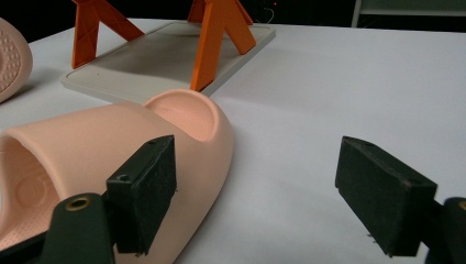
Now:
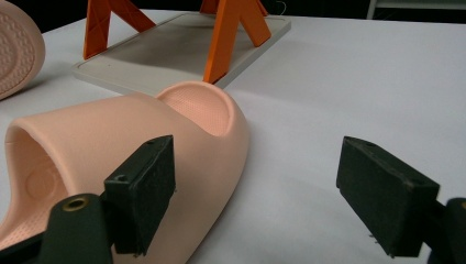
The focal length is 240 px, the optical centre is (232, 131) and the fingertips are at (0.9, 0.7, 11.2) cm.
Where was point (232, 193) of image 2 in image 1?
[217, 195]
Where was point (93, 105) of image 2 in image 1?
[83, 113]
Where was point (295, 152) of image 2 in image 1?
[280, 155]
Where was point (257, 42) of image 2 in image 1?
[243, 50]
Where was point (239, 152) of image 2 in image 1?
[224, 156]
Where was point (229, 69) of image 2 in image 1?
[215, 77]
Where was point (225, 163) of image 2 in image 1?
[211, 166]
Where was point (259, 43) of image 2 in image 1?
[245, 51]
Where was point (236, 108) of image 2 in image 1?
[221, 114]
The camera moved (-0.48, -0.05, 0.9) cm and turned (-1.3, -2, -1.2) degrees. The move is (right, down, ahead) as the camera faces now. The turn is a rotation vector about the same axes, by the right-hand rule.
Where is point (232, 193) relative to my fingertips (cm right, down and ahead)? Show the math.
Match in image 1: (217, 195)
Lens distortion: small
Corrected for the turn = (217, 195) rotated by (1.3, 2, 1.2) degrees = (224, 189)
Parallax in x = 224 − 232 = -8 px, too small to triangulate
Depth by eye ≈ 15.1 cm
Right of the camera = (x − centre x) × depth / focal length = (232 − 232) × 15.1 / 240 = 0.0 cm
Down from the camera = (y − centre y) × depth / focal length = (193 − 131) × 15.1 / 240 = 3.9 cm
From the fingertips = (right, down, depth) − fingertips = (0.0, 3.9, 15.1) − (0.9, 0.7, 11.2) = (-0.9, 3.2, 3.9) cm
Is that point where the fingertips would close? no
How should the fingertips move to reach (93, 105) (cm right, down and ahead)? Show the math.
Match in image 1: (83, 113)
Lens distortion: small
Corrected for the turn = (83, 113) rotated by (1.3, 2, 1.2) degrees = (95, 105)
Parallax in x = 95 − 93 = 2 px, too small to triangulate
Depth by eye ≈ 13.2 cm
Right of the camera = (x − centre x) × depth / focal length = (93 − 232) × 13.2 / 240 = -7.6 cm
Down from the camera = (y − centre y) × depth / focal length = (105 − 131) × 13.2 / 240 = -1.4 cm
From the fingertips = (right, down, depth) − fingertips = (-7.6, -1.4, 13.2) − (0.9, 0.7, 11.2) = (-8.5, -2.1, 2.0) cm
Is that point where the fingertips would close? no
